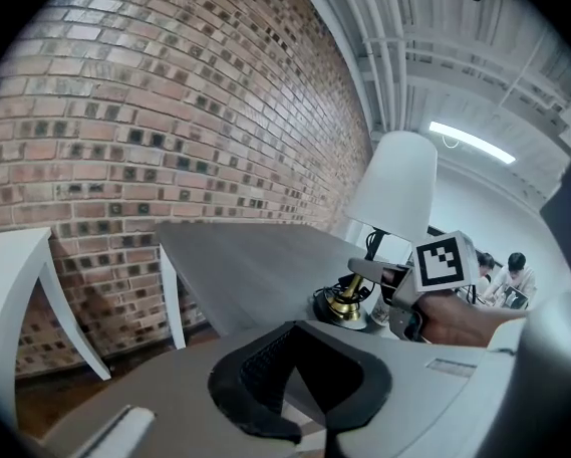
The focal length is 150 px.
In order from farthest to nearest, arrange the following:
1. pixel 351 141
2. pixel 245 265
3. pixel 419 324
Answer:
pixel 351 141 → pixel 245 265 → pixel 419 324

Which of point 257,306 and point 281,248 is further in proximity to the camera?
point 281,248

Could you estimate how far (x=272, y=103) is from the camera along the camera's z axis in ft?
2.218

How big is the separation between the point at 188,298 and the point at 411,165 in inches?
38.90

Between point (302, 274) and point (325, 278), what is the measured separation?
8.2 centimetres

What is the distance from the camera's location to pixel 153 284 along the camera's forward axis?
0.518 m

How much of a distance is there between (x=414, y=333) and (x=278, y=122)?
3.242 feet

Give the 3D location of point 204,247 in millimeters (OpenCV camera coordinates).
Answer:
(-251, 55, 432)

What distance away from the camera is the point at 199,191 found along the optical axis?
0.586 metres

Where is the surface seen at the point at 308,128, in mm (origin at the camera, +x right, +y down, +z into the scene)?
(159, -717, 966)

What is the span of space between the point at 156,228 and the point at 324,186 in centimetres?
141.0

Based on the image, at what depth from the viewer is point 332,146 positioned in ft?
4.305

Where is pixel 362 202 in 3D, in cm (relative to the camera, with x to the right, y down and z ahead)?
(12.5, -4.5, 22.9)

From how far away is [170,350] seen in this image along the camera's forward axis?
2.013ft

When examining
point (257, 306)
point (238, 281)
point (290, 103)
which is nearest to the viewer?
point (257, 306)

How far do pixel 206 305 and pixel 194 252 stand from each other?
0.206 m

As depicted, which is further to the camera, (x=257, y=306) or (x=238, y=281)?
(x=238, y=281)

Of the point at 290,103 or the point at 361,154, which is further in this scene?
the point at 361,154

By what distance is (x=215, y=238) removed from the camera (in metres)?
0.521

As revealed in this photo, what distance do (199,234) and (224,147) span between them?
1.274 ft

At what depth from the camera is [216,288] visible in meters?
0.281

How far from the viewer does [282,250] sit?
0.598 meters

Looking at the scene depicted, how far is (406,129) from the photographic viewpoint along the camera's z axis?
6.296 feet
